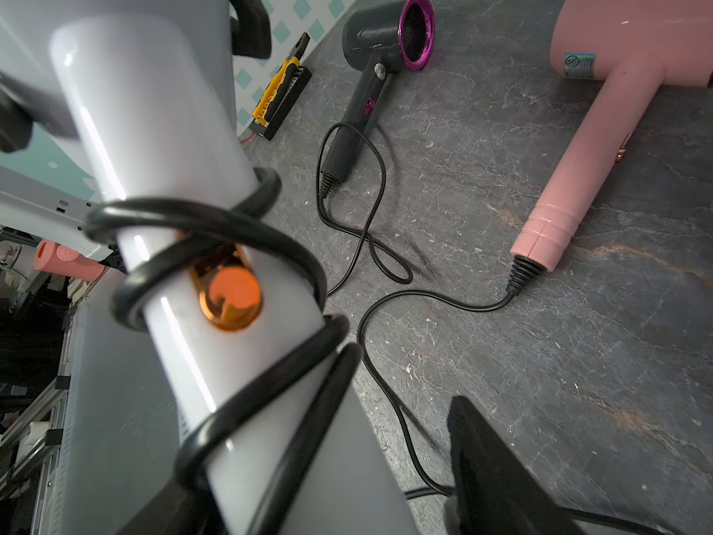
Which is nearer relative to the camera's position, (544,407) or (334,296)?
(544,407)

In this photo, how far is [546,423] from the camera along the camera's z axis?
23.1cm

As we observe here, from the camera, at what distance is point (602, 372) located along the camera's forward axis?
8.84 inches

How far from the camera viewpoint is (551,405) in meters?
0.233

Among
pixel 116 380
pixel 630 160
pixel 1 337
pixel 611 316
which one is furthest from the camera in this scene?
pixel 1 337

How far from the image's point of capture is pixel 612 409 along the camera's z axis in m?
0.216

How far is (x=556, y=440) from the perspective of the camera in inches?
8.88

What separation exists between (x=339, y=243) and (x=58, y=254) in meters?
0.763

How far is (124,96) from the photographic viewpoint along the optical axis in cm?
5.8

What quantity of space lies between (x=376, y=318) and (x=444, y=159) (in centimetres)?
18.6

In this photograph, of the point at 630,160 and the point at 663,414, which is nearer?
the point at 663,414

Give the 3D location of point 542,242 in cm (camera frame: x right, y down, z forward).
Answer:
(14.5, -1.8, 24.0)

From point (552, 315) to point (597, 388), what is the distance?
0.175 feet

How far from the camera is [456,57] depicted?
38.3cm

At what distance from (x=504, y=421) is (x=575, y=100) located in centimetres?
28.1

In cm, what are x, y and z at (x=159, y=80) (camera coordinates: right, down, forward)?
(-4.3, -3.8, 6.1)

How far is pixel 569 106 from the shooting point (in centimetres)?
29.3

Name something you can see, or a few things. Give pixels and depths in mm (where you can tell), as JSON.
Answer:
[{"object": "black dryer", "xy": [369, 84], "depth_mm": 393}, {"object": "hair dryer", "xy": [139, 116], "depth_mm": 58}, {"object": "pink dryer", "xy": [616, 116], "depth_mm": 235}, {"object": "cord", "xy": [218, 222]}]
